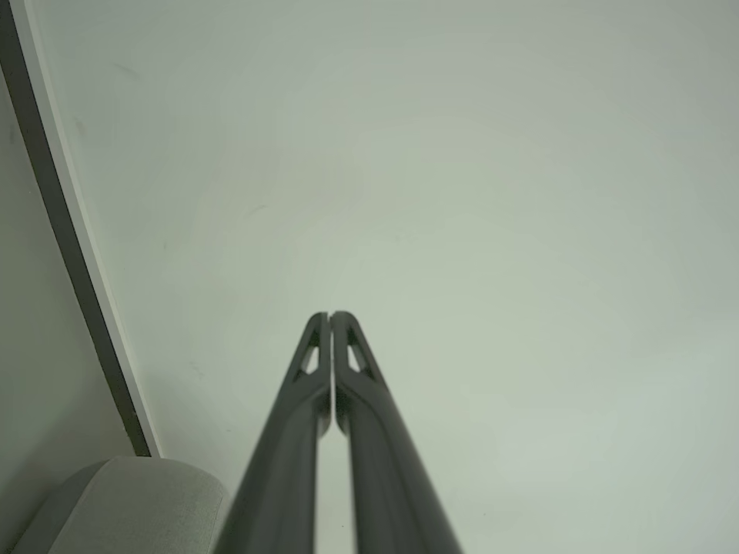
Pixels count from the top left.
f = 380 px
Operator: distance the point at [214, 178] and the point at [547, 512]
(A) 123 cm (B) 68 cm
Robot: A
Operator: Which is nearer to the camera, would you say: the point at [547, 512] or the point at [599, 198]?
(A) the point at [599, 198] (B) the point at [547, 512]
Robot: A
Operator: Is it the point at [638, 431] or the point at [191, 309] that's closer to the camera?
(A) the point at [191, 309] (B) the point at [638, 431]
Robot: A
Operator: Depth of the point at [214, 178] from the viewer?
(A) 28 cm (B) 59 cm
Robot: B
Operator: Measure how far the point at [191, 309] and the point at [638, 431] are from each other.
(A) 107 cm (B) 207 cm (C) 55 cm
Robot: A
Operator: Distance of the point at [584, 29] relative to the point at [600, 140]?
(A) 9 cm (B) 6 cm (C) 16 cm
Robot: C
Operator: How far does the camera sit from the point at [584, 29]?
(A) 55 cm (B) 86 cm
Robot: A
